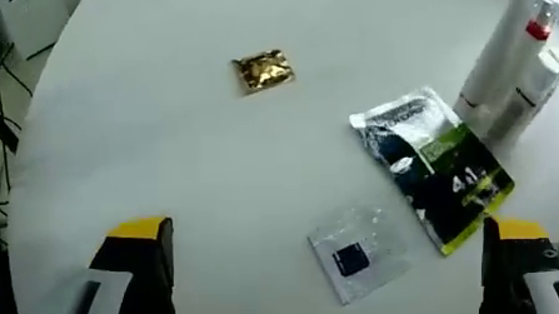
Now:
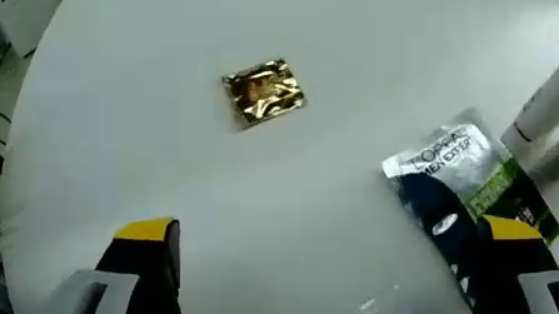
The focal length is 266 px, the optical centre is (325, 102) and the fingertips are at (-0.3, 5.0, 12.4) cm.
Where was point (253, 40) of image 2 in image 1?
[254, 35]
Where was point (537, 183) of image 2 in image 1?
[485, 143]
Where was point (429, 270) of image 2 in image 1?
[388, 197]
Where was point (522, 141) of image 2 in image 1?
[469, 109]
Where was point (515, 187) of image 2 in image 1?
[465, 143]
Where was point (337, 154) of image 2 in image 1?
[316, 112]
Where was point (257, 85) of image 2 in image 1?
[258, 65]
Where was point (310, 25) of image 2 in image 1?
[302, 27]
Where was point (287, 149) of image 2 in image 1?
[278, 108]
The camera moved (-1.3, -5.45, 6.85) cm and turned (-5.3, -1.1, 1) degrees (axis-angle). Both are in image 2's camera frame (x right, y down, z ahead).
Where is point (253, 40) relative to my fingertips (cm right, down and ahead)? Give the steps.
Same point in image 1: (254, 35)
Lens distortion: small
Without the rotation = (254, 35) rotated by (5.3, 1.1, -1) degrees = (256, 10)
Shift in y = 10 - 40 = -30 px
Pixels from centre = 10 - 102 = -92 px
Depth = (focal length * move down - pixels from centre * move ahead) / shift = (266 * (-5.45) - (-92) * 6.85) / (-30) = (-1449.7 - (-630.2)) / (-30) = -819.5 / (-30) = 27.3 cm
Right of the camera: about -7.8 cm
Down from the camera: about -6.7 cm
Offset = (right, down, depth) - fingertips = (-7.8, -6.7, 27.3) - (-0.3, 5.0, 12.4) = (-7.5, -11.7, 14.9) cm
Would closing now pinch that exact spot? no
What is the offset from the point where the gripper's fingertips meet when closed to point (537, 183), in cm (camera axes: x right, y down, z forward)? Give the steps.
Same point in image 1: (485, 143)
Lens distortion: too large to triangulate
Depth by eye: about 17.5 cm
Right of the camera: about 19.2 cm
Down from the camera: about 7.3 cm
Offset = (right, down, depth) - fingertips = (19.2, 7.3, 17.5) - (-0.3, 5.0, 12.4) = (19.5, 2.3, 5.1) cm
Would closing now pinch that exact spot? no
